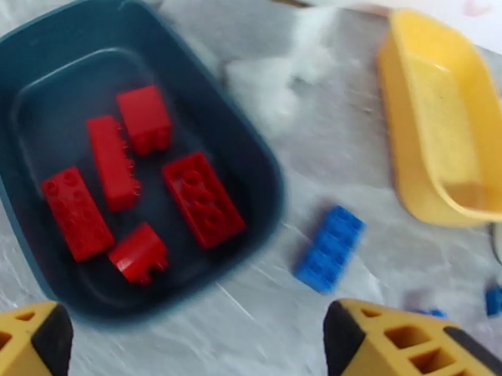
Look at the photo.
Input: Which way along the left-right axis of the frame is the blue lego at pixel x=319, y=270 from the hand?
Output: Right
Input: As seen in the frame, should the studded red lego at pixel x=145, y=116 be carried up or down to reach the blue lego at pixel x=319, y=270?
Output: Down
Input: Moving the blue lego at pixel x=319, y=270 horizontally to reach the studded red lego at pixel x=145, y=116: right or left?
Output: Left
